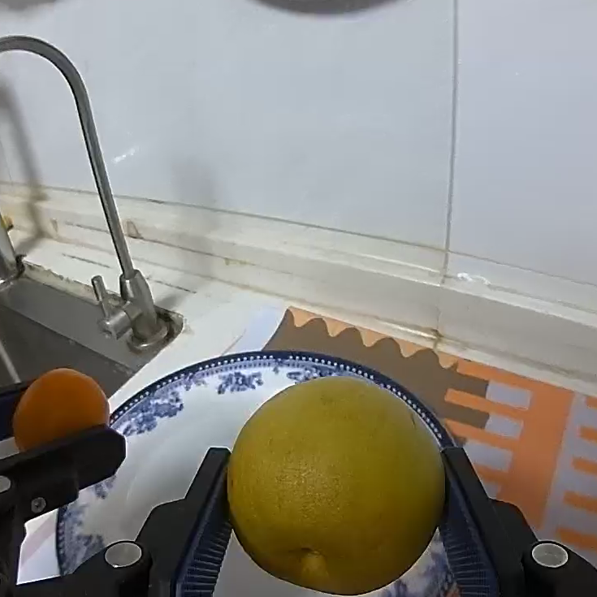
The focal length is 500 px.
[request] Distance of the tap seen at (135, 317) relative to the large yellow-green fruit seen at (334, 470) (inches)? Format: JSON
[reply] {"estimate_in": 12.9}
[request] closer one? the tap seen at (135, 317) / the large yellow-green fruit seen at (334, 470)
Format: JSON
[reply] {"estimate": "large yellow-green fruit"}
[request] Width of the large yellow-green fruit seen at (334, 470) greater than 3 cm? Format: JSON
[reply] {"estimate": true}
